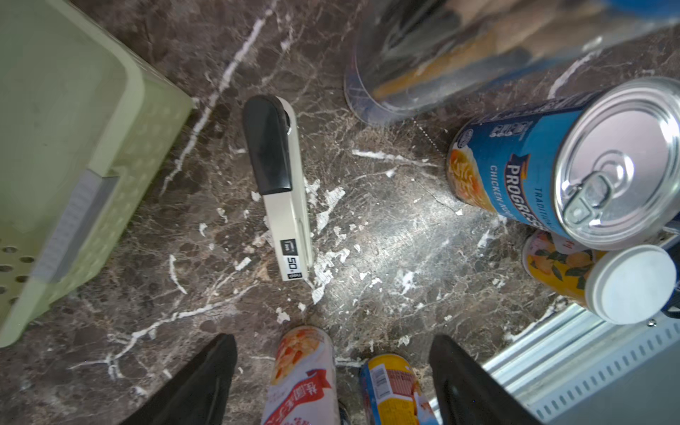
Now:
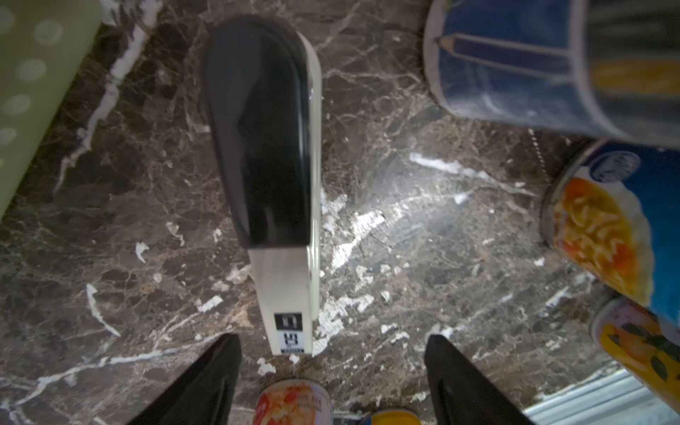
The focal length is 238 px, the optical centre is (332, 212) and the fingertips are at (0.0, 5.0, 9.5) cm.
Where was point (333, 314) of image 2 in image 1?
[324, 266]
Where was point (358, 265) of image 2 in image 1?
[335, 226]
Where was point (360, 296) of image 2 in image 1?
[340, 250]
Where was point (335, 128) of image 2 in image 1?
[307, 141]
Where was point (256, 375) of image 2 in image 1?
[276, 323]
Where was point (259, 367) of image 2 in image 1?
[277, 315]
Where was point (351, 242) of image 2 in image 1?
[327, 210]
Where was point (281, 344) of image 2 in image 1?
[287, 269]
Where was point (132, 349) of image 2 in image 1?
[193, 304]
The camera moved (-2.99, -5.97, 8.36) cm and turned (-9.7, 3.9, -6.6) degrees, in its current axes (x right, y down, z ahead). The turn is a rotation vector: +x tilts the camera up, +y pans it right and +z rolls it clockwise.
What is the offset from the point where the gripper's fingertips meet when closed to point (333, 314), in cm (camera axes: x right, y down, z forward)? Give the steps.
In image 1: (324, 266)
Lens distortion: small
Corrected for the turn = (324, 266) rotated by (9.7, -3.9, 6.6) degrees = (304, 223)
Parallax in y = 223 - 314 = -91 px
Pixels from centre = 223 - 212 = 11 px
Depth = (focal length * move down - pixels from centre * move ahead) / parallax = (238 * (-5.97) - 11 * 8.36) / (-91) = (-1420.86 - 91.96) / (-91) = -1512.82 / (-91) = 16.6 cm
Right of the camera: about 0.1 cm
Down from the camera: about 6.7 cm
From the fingertips = (right, down, depth) - fingertips = (0.1, 6.7, 16.6) - (0.0, 5.0, 9.5) = (0.1, 1.7, 7.1) cm
Is that point where the fingertips would close? no
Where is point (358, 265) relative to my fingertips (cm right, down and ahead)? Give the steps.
In image 1: (335, 226)
Lens distortion: small
Corrected for the turn = (335, 226) rotated by (9.7, -3.9, 6.6) degrees = (319, 185)
Parallax in y = 185 - 265 = -80 px
Pixels from centre = 185 - 212 = -27 px
Depth = (focal length * move down - pixels from centre * move ahead) / parallax = (238 * (-5.97) - (-27) * 8.36) / (-80) = (-1420.86 - (-225.72)) / (-80) = -1195.14 / (-80) = 14.9 cm
Right of the camera: about 1.7 cm
Down from the camera: about 3.1 cm
From the fingertips = (right, down, depth) - fingertips = (1.7, 3.1, 14.9) - (0.0, 5.0, 9.5) = (1.7, -1.9, 5.4) cm
Is that point where the fingertips would close? no
